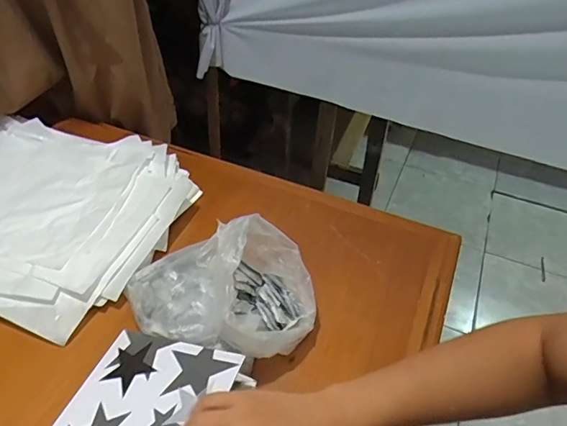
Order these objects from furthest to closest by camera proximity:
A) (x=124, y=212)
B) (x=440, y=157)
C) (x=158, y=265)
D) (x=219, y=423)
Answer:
1. (x=440, y=157)
2. (x=124, y=212)
3. (x=158, y=265)
4. (x=219, y=423)

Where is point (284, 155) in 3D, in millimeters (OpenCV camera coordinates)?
(4, -201, 1619)

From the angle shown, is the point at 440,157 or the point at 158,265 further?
the point at 440,157

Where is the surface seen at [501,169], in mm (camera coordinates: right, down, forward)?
(928, -186, 1969)

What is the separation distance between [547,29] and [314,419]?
77.4 cm

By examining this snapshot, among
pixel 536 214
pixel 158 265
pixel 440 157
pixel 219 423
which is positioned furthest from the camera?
pixel 440 157

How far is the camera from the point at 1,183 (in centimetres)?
71.5

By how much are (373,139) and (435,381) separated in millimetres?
1211

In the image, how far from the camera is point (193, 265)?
0.55 m

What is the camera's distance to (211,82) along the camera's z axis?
3.720 feet

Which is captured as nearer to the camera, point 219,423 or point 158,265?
point 219,423

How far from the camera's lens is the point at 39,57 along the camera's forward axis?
31.32 inches

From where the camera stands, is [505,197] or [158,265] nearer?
[158,265]

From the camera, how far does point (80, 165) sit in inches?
29.62

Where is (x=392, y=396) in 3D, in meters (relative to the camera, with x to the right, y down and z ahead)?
(0.086, 0.145, 0.365)

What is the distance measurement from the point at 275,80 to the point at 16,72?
0.56 metres

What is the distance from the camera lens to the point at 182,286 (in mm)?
538

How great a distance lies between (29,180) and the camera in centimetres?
72.6

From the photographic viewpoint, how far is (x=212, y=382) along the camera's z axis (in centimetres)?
39.7

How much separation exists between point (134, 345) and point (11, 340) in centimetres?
21.2

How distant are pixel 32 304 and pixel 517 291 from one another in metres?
1.50

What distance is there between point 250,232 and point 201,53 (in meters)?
0.65

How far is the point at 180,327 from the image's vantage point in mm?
515
